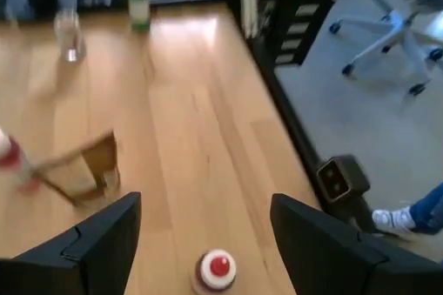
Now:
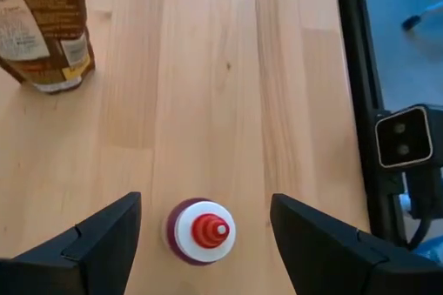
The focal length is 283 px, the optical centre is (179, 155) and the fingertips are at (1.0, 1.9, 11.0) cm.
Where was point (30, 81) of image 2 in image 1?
[80, 201]
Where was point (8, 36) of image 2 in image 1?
[74, 182]
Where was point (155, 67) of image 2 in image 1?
[160, 173]
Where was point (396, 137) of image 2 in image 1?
[331, 179]
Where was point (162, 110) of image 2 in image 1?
[171, 200]
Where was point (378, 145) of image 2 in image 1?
[323, 187]
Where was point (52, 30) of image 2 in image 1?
[99, 170]
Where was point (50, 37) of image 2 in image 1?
[97, 175]
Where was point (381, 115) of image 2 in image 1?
[319, 166]
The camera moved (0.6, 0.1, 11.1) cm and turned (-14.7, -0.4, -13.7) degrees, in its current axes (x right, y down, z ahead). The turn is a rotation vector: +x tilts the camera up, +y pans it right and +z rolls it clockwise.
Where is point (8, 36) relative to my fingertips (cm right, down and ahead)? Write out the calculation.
In image 1: (74, 182)
Lens distortion: small
With the camera's turn undone = (74, 182) rotated by (14.7, 0.4, 13.7) degrees = (79, 84)
Parallax in x = 79 − 8 = 71 px
Pixels from centre = 79 − 179 = -100 px
Depth = (focal length × move right − pixels from centre × move ahead) ÷ parallax = (283 × 0.6 − (-100) × 11.1) ÷ 71 = (169.8 − (-1110)) ÷ 71 = 1279.8 ÷ 71 = 18.0 cm
Right of the camera ≈ -11.0 cm
Down from the camera ≈ -7.7 cm
Offset = (right, down, depth) − fingertips = (-11.0, -7.7, 18.0) − (1.0, 1.9, 11.0) = (-12.0, -9.6, 7.0) cm
Between the fingers? no
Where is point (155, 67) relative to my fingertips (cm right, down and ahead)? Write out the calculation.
In image 1: (160, 173)
Lens distortion: small
With the camera's turn undone = (160, 173) rotated by (14.7, 0.4, 13.7) degrees = (167, 95)
Parallax in y = 95 − 67 = 28 px
Pixels from centre = 95 − 155 = -60 px
Depth = (focal length × move down − pixels from centre × move ahead) ÷ parallax = (283 × 0.1 − (-60) × 11.1) ÷ 28 = (28.3 − (-666)) ÷ 28 = 694.3 ÷ 28 = 24.8 cm
Right of the camera = (x − centre x) × depth ÷ focal length = (155 − 179) × 24.8 ÷ 283 = -2.1 cm
Down from the camera = (y − centre y) × depth ÷ focal length = (67 − 155) × 24.8 ÷ 283 = -7.7 cm
Offset = (right, down, depth) − fingertips = (-2.1, -7.7, 24.8) − (1.0, 1.9, 11.0) = (-3.1, -9.6, 13.8) cm
Between the fingers? no
